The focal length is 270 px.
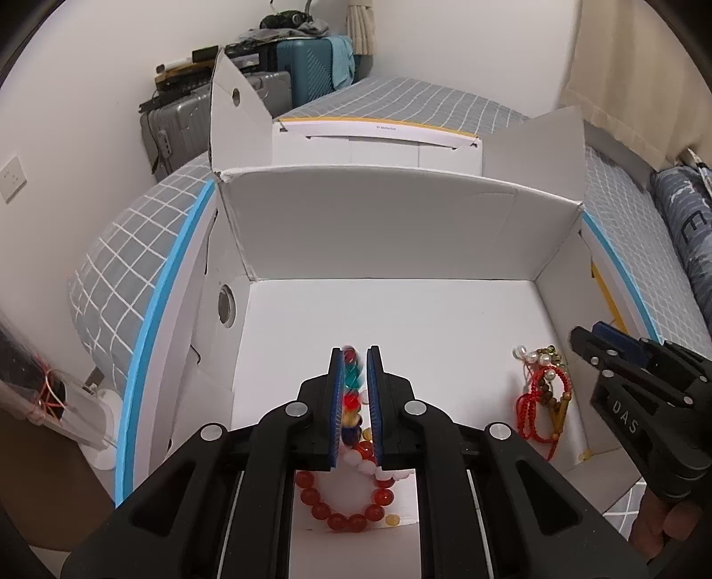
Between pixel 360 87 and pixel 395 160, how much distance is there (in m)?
0.730

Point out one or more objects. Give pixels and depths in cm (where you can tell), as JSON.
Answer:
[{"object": "multicoloured bead bracelet", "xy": [352, 392]}, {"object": "red bead bracelet", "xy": [343, 512]}, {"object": "red cord bracelet", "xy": [541, 414]}, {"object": "open white cardboard box", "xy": [392, 232], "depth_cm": 22.3}]

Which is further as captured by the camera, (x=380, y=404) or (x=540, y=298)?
(x=540, y=298)

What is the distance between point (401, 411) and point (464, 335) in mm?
187

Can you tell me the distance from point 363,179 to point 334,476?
0.697 ft

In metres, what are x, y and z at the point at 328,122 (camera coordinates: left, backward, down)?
(0.039, -0.360, -0.259)

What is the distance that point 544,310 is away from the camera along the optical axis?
26.0 centimetres

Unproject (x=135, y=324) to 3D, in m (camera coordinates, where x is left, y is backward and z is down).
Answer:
(0.232, -0.220, 0.033)

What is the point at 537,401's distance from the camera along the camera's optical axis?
0.196 m

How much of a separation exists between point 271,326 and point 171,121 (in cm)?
60.7

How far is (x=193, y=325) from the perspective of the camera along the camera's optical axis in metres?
0.140

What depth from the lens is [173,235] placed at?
29.4cm

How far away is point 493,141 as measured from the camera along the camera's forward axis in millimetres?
351

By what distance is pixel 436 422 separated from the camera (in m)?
0.068

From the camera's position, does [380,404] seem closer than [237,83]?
Yes

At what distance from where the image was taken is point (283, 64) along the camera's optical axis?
662 millimetres

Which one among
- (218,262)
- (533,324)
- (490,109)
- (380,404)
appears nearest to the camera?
(380,404)

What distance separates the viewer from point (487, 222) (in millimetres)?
215
